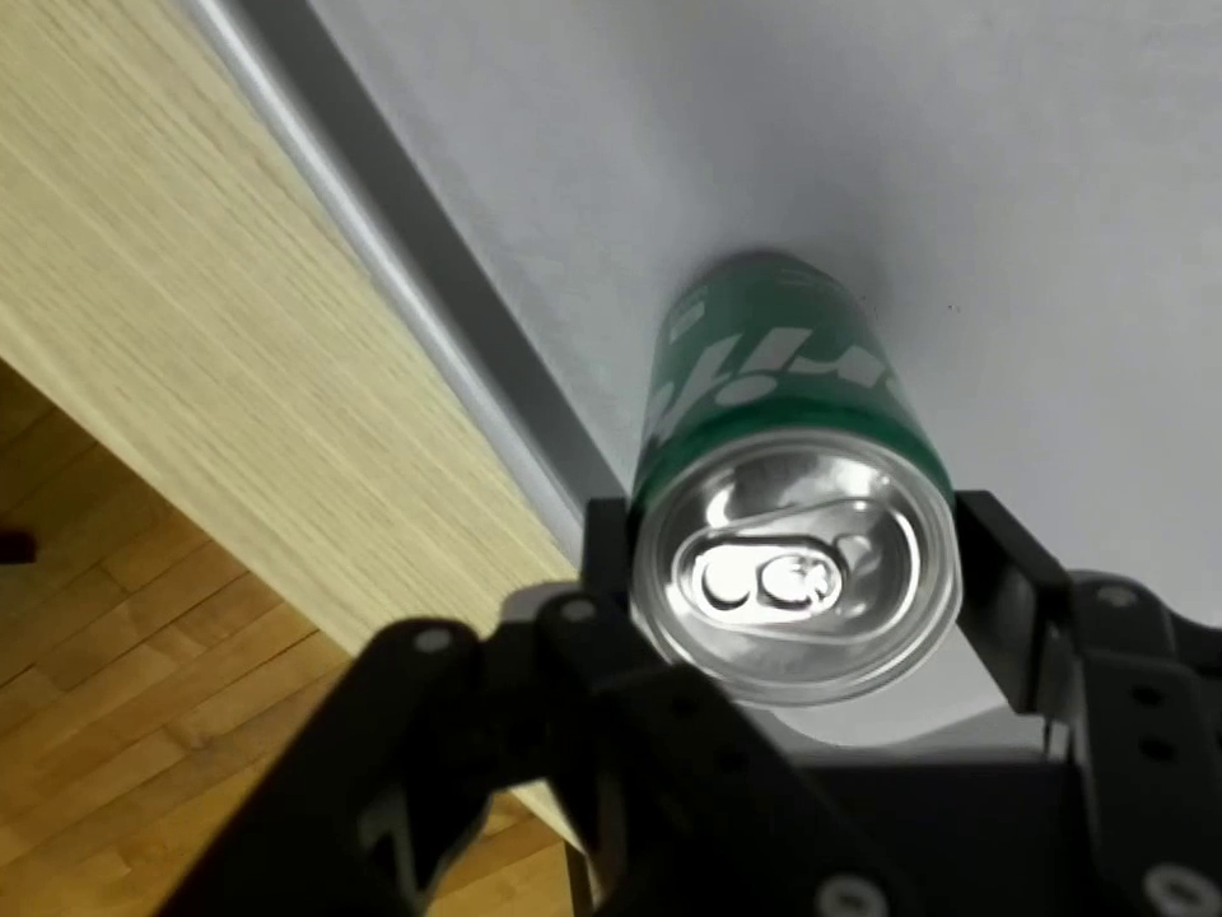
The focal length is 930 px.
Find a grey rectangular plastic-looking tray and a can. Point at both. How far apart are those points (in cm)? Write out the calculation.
Grey rectangular plastic-looking tray: at (1100, 182), depth ≈ 22.3 cm
Can: at (794, 590), depth ≈ 15.1 cm
Difference across the image ≈ 12.3 cm
Depth difference = 22.3 - 15.1 = 7.2 cm
Straight-line distance = √(difference across the image² + depth difference²) = √(12.3² + 7.2²) = 14.3 cm
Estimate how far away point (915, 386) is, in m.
0.249
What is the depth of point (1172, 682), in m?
0.095
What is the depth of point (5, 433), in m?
1.116
